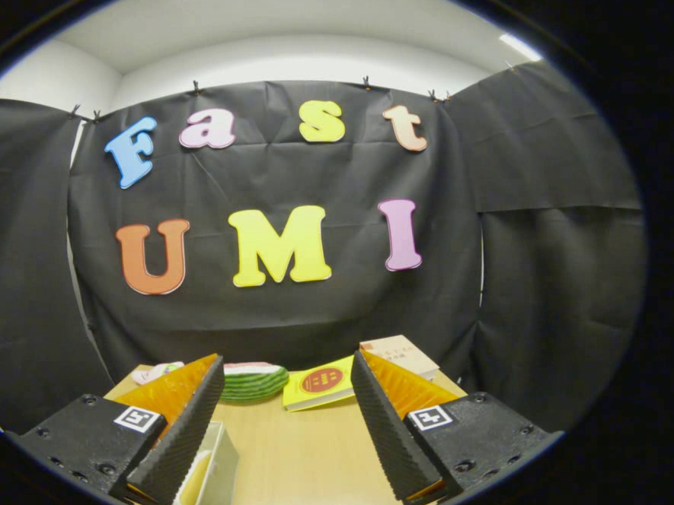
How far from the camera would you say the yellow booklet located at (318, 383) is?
24.8 in
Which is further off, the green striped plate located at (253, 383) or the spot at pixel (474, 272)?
the spot at pixel (474, 272)
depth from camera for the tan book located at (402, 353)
27.7 in
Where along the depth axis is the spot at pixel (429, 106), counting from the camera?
47.4 in
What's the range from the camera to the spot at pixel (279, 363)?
34.7 in
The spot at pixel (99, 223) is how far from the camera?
30.3 in
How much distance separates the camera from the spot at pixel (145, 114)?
33.0 in
